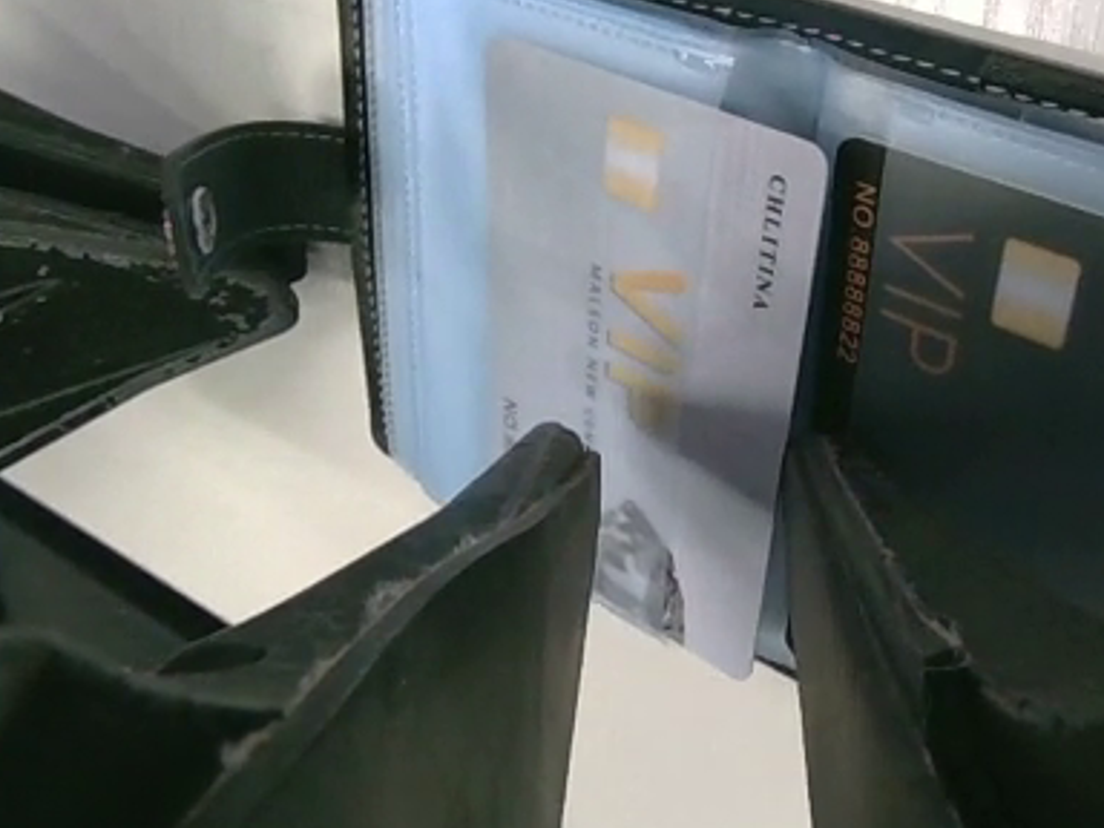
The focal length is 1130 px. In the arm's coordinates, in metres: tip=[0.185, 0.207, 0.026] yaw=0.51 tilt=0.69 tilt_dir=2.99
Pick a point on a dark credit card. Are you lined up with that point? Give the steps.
Dark credit card: at (1076, 403)
Spot straight below the gripper: (711, 453)
Offset right in the picture ≈ 0.045 m
Offset up in the picture ≈ 0.021 m
Picture right, in the arm's axes = (cos(yaw), sin(yaw)) = (cos(0.51), sin(0.51)) = (0.873, 0.488)
Picture up, in the arm's axes = (-sin(yaw), cos(yaw)) = (-0.488, 0.873)
Move = offset right × picture right + offset up × picture up = 0.045 × (0.873, 0.488) + 0.021 × (-0.488, 0.873) = (0.029, 0.040) m
New position = tip + move = (0.185, 0.207) + (0.029, 0.040) = (0.214, 0.247) m
Distance to move = √(0.029² + 0.040²) = 0.049 m
Lined up (within 0.02 m)? 0.049 ≥ 0.02, so no
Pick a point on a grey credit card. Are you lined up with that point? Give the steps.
Grey credit card: at (645, 288)
Spot straight below the gripper: (711, 453)
Offset right in the picture ≈ -0.012 m
Offset up in the picture ≈ 0.022 m
Picture right, in the arm's axes = (cos(yaw), sin(yaw)) = (cos(0.51), sin(0.51)) = (0.873, 0.488)
Picture up, in the arm's axes = (-sin(yaw), cos(yaw)) = (-0.488, 0.873)
Move = offset right × picture right + offset up × picture up = -0.012 × (0.873, 0.488) + 0.022 × (-0.488, 0.873) = (-0.021, 0.013) m
New position = tip + move = (0.185, 0.207) + (-0.021, 0.013) = (0.164, 0.220) m
Distance to move = √((-0.021)² + 0.013²) = 0.025 m
Lined up (within 0.02 m)? 0.025 ≥ 0.02, so no
